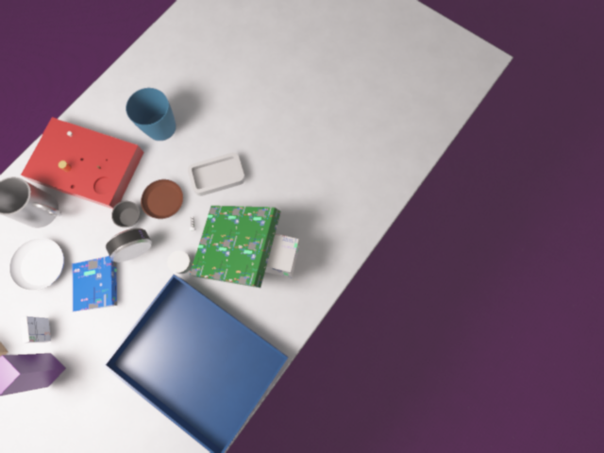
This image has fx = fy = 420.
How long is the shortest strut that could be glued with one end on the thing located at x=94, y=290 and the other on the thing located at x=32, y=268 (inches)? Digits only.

0.7

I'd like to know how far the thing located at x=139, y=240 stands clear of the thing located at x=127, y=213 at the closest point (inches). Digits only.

1.0

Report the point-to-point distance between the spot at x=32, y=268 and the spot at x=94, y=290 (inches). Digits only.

5.9

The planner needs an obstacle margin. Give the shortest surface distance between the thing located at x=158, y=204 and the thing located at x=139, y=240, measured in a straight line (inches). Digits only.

1.4

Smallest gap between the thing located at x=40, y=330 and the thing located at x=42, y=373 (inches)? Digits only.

0.8

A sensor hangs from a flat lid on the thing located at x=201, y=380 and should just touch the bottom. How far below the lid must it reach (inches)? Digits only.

1.5

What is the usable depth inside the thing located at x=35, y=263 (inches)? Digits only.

0.7

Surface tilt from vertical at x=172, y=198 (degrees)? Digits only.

90

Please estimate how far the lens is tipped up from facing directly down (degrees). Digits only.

15

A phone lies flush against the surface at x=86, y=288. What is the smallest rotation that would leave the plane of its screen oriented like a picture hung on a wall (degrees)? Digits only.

74

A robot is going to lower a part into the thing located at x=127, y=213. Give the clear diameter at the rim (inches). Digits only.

2.2

